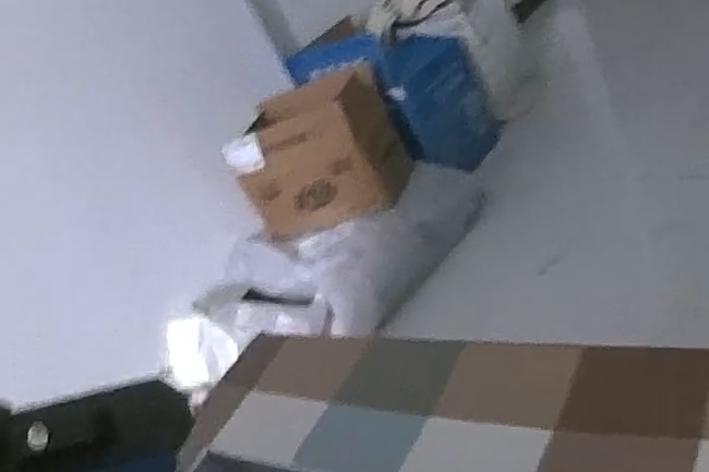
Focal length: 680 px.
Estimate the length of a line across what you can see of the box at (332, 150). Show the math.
Physical size ≈ 29.5 cm
Edge pixels: (243, 190), (391, 124)
Apparent size = sqrt((391 - 243)^2 + (190 - 124)^2) = 162 px
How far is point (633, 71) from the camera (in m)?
1.549
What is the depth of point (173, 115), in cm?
112.5
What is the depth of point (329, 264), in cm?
113.8
